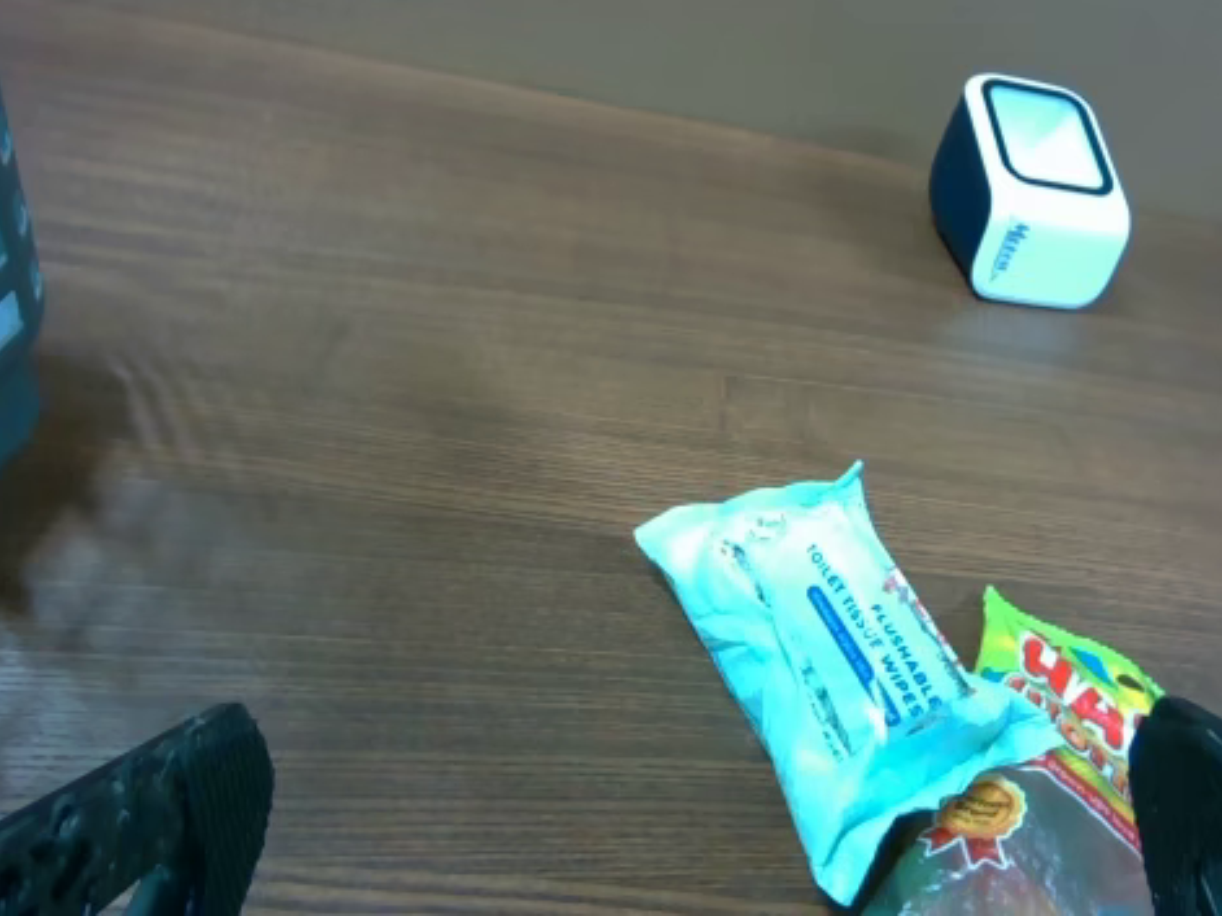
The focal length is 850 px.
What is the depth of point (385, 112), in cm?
50.1
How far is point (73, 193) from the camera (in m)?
0.381
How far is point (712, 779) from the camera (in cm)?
24.4
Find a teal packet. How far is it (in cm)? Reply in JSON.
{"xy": [886, 725], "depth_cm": 22.0}
